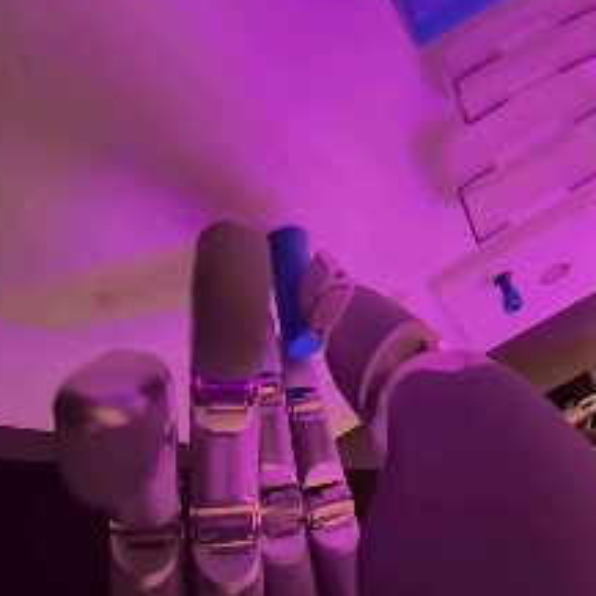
What's the camera depth reading for pixel column 429, row 56 in mm? -> 111mm
Estimate depth: pixel column 369, row 152. [mm] -> 137mm
Of the two, pixel column 155, row 92 and pixel column 295, row 234, which one is farther back? -> pixel column 295, row 234
